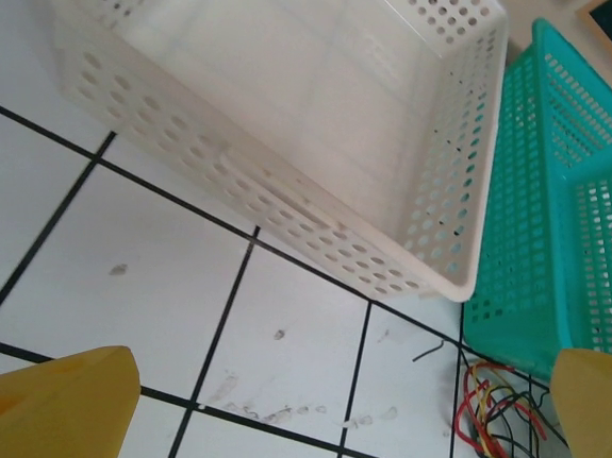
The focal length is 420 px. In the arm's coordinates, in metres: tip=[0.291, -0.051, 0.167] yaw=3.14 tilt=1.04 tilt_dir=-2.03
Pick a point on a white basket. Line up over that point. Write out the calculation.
White basket: pixel (323, 90)
Going straight down, the gripper lands at: (152, 387)
Error right in the image: about 0.092 m
Error up in the image: about 0.226 m
Image right, in the arm's axes = (cos(yaw), sin(yaw)) = (cos(3.14), sin(3.14)) = (-1.000, 0.002)
Image up, in the arm's axes = (-sin(yaw), cos(yaw)) = (-0.002, -1.000)
Move = error right * image right + error up * image up = 0.092 * (-1.000, 0.002) + 0.226 * (-0.002, -1.000) = (-0.092, -0.226) m
New position = tip + move = (0.291, -0.051) + (-0.092, -0.226) = (0.199, -0.277) m
Distance to move = sqrt((-0.092)^2 + (-0.226)^2) = 0.244 m
Lined up before the move (within 0.02 m)? 0.244 >= 0.02, so no
